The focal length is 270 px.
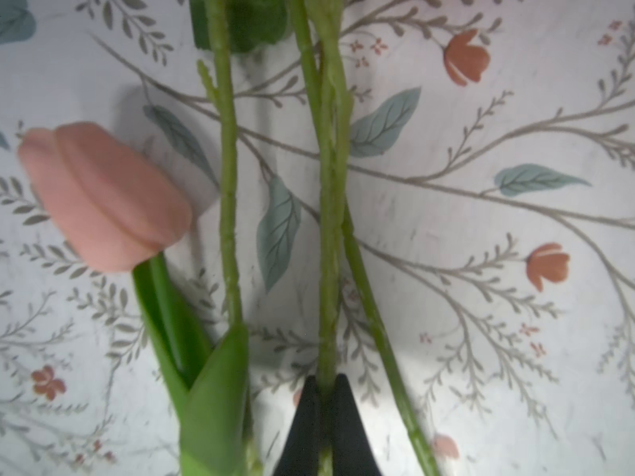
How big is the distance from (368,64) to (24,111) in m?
0.132

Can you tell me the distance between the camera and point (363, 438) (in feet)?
0.218

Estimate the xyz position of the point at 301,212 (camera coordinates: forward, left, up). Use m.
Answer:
(0.099, 0.006, 0.009)

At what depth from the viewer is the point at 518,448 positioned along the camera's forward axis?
9.9cm

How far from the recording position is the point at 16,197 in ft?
0.360

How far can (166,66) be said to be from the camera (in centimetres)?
10.0

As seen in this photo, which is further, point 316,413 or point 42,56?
point 42,56

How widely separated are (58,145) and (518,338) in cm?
15.7

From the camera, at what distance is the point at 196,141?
0.101 m

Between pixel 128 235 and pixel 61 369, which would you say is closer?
pixel 128 235

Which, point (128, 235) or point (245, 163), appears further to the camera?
point (245, 163)

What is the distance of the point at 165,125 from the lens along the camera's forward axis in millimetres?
102

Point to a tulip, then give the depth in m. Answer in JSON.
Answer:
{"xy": [107, 197], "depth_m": 0.075}

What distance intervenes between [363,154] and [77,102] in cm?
11.0

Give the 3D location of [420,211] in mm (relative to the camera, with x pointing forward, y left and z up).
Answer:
(96, -37, 9)

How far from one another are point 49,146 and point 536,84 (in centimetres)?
15.1

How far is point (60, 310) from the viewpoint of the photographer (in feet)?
0.366

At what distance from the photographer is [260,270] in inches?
4.02
